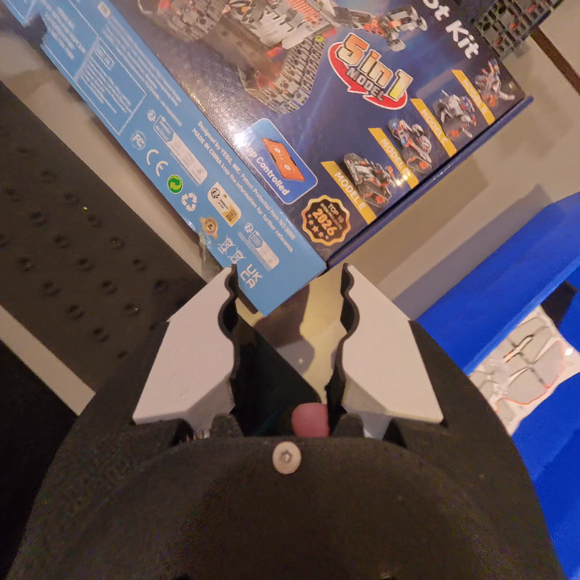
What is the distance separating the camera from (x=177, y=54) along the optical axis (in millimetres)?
148

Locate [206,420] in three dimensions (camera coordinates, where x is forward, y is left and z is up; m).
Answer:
(0.066, 0.023, -0.035)

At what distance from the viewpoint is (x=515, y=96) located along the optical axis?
19.0 cm

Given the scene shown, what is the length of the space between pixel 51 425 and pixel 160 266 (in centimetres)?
14.1

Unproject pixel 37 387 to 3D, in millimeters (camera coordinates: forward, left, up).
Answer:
(176, 183, -70)

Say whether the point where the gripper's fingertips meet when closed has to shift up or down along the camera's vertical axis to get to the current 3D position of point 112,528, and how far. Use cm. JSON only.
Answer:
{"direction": "down", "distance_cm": 5.5}

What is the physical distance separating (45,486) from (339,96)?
218 mm

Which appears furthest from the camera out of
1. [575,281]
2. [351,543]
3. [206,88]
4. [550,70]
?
[550,70]

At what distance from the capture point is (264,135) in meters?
0.15

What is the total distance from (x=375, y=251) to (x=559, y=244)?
0.12m

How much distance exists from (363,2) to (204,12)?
0.11 meters

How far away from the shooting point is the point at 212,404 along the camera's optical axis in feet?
0.22

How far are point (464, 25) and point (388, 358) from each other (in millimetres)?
271

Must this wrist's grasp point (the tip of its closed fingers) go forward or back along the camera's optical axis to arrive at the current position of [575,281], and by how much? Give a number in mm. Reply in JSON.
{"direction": "forward", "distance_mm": 97}

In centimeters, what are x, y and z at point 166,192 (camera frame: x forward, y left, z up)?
(16.1, 8.2, 6.4)

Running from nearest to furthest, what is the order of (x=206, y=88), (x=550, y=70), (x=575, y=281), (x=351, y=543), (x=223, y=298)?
1. (x=351, y=543)
2. (x=223, y=298)
3. (x=206, y=88)
4. (x=575, y=281)
5. (x=550, y=70)

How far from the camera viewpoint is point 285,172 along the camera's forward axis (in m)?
0.15

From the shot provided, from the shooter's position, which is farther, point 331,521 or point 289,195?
point 289,195

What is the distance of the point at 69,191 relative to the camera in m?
0.17

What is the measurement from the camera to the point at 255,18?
158mm

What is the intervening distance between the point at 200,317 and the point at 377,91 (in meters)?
0.19

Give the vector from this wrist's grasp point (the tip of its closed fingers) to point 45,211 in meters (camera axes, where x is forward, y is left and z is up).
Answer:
(0.011, 0.165, 0.038)

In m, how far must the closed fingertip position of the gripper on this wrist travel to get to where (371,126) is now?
0.11

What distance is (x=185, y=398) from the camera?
0.06 meters

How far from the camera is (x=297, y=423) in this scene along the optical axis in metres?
0.17

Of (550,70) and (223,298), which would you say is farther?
(550,70)

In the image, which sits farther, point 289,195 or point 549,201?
point 549,201
